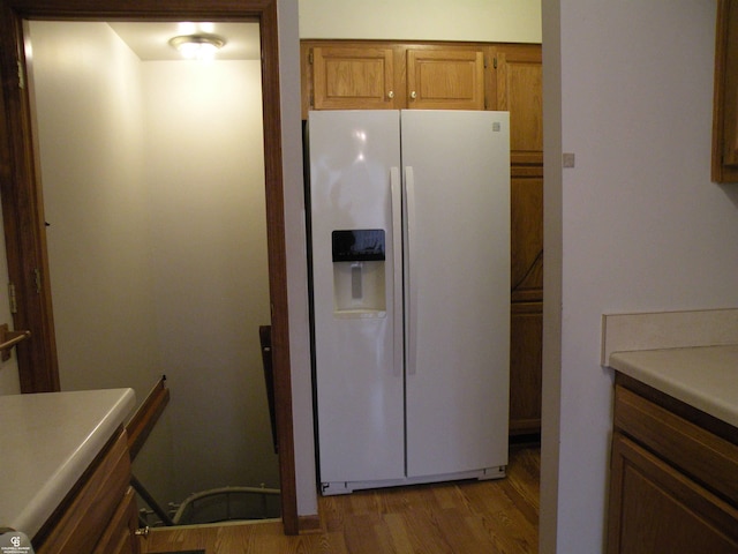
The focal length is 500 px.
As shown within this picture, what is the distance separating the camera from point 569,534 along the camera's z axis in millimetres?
1440

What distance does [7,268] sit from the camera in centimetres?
170

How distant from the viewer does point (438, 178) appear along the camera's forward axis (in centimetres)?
227

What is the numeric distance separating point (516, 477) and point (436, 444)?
0.48 metres

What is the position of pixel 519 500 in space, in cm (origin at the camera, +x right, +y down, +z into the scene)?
(70, 103, 229)

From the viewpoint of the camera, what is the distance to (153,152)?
332cm

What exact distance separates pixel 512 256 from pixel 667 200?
1321mm

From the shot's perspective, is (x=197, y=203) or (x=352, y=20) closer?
(x=352, y=20)

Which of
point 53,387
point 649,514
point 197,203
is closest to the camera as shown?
point 649,514

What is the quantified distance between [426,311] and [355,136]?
33.5 inches

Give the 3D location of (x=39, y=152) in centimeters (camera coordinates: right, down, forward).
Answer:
(-121, -46, 183)

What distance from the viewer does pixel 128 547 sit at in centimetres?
110

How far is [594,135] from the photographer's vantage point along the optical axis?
1350 millimetres

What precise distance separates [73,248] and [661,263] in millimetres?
2285

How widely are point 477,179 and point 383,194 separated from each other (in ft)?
1.48

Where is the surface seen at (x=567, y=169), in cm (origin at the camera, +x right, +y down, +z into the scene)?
(54, -29, 135)

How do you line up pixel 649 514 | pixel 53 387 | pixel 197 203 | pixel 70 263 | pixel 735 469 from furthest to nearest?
pixel 197 203 > pixel 70 263 > pixel 53 387 > pixel 649 514 > pixel 735 469

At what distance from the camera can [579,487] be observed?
4.70 ft

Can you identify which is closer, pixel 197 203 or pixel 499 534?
pixel 499 534

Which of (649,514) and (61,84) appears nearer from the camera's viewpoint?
(649,514)

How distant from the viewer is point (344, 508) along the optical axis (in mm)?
2275

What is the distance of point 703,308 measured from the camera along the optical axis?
1421mm

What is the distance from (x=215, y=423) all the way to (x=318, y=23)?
265 cm
